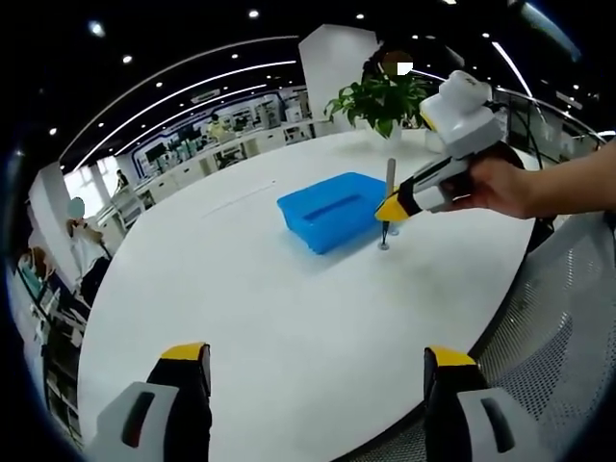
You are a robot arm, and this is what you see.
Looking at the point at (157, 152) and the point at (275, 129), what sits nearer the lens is the point at (275, 129).
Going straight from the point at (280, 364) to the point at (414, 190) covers 222 mm.
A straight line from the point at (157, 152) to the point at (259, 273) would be 4919 mm long.
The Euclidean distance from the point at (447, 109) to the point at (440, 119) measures 13 mm.
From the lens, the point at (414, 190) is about 189 mm away.
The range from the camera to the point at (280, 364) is 173 mm.
